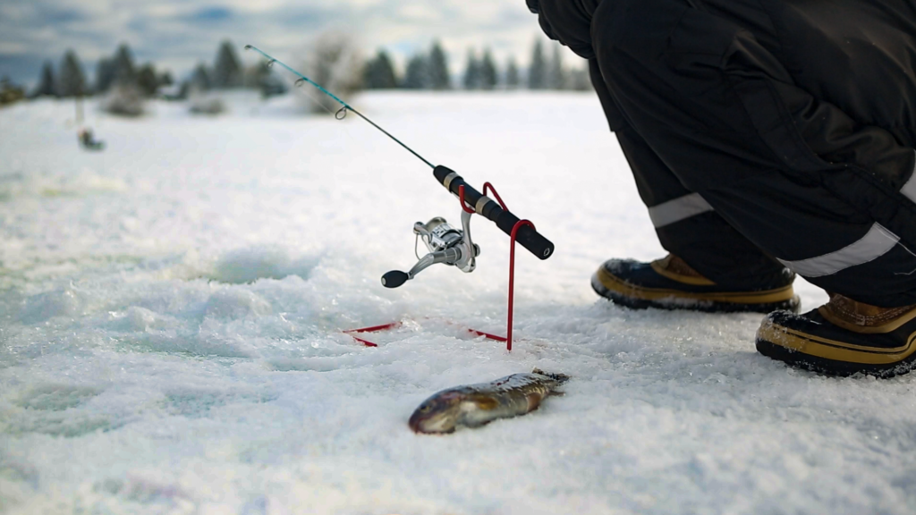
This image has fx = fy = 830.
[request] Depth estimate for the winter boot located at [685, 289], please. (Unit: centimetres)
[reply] 138.5 cm
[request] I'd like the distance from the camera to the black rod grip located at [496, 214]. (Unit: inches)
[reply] 44.3 in
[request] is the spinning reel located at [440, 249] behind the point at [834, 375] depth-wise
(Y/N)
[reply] Y
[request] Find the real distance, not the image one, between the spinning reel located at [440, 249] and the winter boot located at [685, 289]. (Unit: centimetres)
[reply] 42.7 cm
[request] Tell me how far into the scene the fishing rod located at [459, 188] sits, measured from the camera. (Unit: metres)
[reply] 1.190 m
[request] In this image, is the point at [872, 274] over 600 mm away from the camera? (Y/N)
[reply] Y
